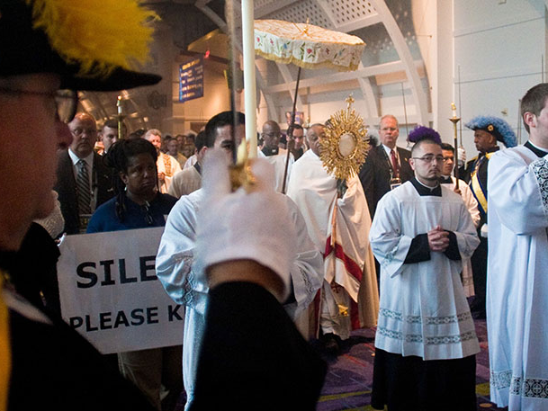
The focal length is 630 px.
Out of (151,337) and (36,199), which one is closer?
(36,199)

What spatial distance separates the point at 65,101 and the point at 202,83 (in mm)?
14344

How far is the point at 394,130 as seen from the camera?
8.02 m

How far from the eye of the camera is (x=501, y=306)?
13.5 feet

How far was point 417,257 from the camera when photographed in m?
4.12

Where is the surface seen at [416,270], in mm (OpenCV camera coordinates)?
(934, 426, 4196)

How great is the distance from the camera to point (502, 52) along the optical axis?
30.3ft

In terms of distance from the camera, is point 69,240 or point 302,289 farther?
point 69,240

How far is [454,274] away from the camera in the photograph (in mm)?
4218

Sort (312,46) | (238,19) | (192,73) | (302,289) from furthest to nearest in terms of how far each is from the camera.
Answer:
(192,73), (312,46), (302,289), (238,19)

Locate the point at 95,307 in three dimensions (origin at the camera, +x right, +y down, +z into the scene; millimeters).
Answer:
(-1056, 603, 3737)

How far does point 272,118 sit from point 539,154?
14056 millimetres

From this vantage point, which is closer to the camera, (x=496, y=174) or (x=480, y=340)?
(x=496, y=174)

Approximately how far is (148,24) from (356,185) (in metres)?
5.39

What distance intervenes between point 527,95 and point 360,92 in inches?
391

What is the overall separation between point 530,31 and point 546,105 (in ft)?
17.6

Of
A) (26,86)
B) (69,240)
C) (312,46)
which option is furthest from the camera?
(312,46)

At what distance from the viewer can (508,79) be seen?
915 cm

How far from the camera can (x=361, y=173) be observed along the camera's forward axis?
730 centimetres

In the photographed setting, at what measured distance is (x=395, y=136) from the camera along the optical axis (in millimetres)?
8020

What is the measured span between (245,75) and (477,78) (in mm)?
9249

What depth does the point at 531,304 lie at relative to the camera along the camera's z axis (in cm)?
391

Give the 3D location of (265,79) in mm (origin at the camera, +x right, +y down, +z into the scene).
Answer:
(-247, -3443, 17343)
